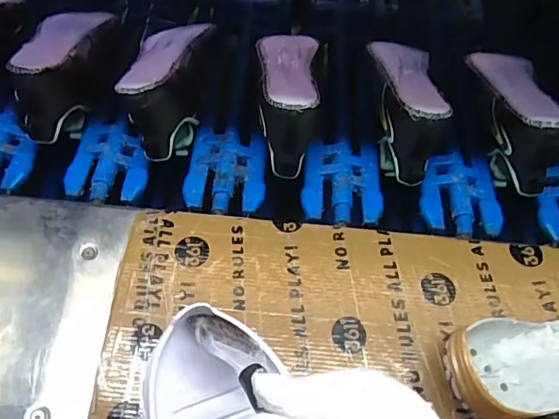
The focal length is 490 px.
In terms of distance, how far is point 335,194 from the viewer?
57.6 cm

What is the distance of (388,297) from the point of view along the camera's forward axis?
0.475m

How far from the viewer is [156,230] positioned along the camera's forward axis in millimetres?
495

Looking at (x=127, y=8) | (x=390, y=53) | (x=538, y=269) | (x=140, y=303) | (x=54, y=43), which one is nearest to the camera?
(x=140, y=303)

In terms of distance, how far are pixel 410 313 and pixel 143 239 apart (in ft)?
0.883

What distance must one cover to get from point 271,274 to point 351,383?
233mm

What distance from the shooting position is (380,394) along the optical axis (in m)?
0.249

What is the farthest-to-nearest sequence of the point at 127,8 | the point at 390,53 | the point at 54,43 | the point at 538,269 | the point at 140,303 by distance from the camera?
1. the point at 127,8
2. the point at 390,53
3. the point at 54,43
4. the point at 538,269
5. the point at 140,303

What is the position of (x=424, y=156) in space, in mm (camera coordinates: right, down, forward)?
(160, -58, 546)

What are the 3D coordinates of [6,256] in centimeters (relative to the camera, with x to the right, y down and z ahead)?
(-26.6, 4.6, 47.1)

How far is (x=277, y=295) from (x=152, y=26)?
0.457m

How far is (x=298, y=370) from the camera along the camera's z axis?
43.4 centimetres

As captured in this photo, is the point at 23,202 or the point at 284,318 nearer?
the point at 284,318

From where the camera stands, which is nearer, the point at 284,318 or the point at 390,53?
the point at 284,318

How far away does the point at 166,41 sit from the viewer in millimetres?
613

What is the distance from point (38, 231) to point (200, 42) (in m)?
0.299

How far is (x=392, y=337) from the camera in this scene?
0.455 m

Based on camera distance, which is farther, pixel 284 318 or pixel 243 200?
pixel 243 200

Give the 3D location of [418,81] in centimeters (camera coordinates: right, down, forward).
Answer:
(16.1, -14.9, 57.9)

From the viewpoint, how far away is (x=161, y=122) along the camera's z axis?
0.537m

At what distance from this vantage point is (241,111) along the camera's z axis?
63.7 centimetres

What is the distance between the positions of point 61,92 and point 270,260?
11.93 inches

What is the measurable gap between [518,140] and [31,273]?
20.67 inches
